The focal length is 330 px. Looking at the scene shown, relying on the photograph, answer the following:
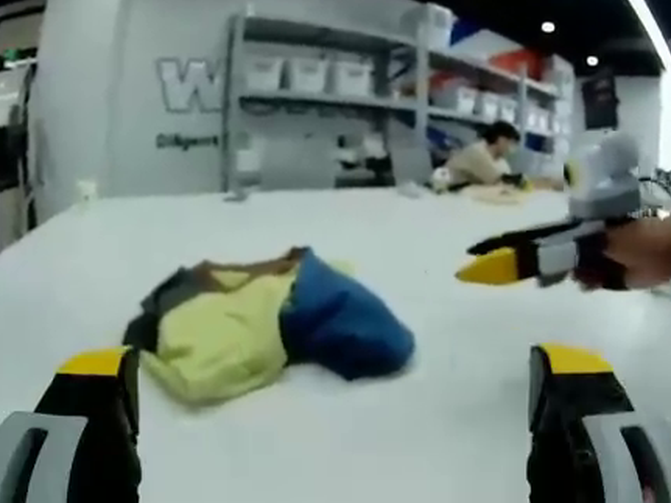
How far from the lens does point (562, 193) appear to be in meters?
1.464

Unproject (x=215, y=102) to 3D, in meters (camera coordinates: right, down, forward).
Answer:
(-1.002, -1.210, 2.409)

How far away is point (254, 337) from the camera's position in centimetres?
26.3

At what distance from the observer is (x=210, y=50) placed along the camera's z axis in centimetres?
224.1

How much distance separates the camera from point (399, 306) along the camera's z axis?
0.385 meters

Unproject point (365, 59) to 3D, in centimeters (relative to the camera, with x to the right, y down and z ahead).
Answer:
(29.4, -184.8, 282.6)

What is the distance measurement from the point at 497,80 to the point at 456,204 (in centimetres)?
315.0

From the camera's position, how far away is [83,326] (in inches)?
10.86

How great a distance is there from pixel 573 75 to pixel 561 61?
1.586ft

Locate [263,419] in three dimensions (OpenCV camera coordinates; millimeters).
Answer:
(-50, 122, 212)

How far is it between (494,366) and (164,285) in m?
0.335

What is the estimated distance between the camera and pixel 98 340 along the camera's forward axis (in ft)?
0.860

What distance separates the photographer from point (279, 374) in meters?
0.260

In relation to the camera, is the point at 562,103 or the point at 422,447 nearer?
the point at 422,447

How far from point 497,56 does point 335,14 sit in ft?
8.364

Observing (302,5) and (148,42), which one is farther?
(302,5)

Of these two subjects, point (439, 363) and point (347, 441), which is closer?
point (347, 441)

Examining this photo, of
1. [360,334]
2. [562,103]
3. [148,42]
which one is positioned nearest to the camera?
[360,334]

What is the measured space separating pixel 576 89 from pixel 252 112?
5402 millimetres

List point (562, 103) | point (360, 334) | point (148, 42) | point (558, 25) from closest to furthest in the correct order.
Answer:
1. point (360, 334)
2. point (148, 42)
3. point (558, 25)
4. point (562, 103)

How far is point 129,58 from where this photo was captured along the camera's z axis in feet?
6.420

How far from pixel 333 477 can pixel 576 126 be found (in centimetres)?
617.9

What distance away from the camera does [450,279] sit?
461 millimetres
